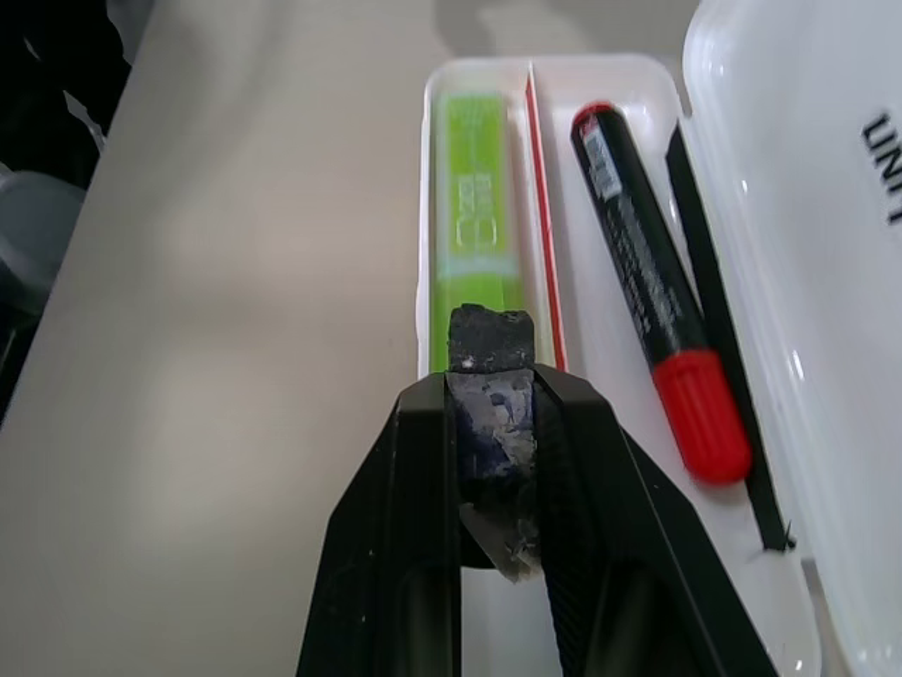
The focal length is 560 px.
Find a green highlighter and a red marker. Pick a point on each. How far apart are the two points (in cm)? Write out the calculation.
Green highlighter: pixel (477, 250), depth ~ 16.9 cm
Red marker: pixel (687, 370), depth ~ 14.9 cm
Gap in the image plane ~ 6.6 cm
Depth gap = 16.9 - 14.9 = 2.0 cm
Straight-line distance = sqrt(gap in the image plane**2 + depth gap**2) = sqrt(6.6**2 + 2.0**2) = 6.9 cm
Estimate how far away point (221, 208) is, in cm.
19.9
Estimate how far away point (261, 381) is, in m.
0.173
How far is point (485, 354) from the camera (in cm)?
9.4
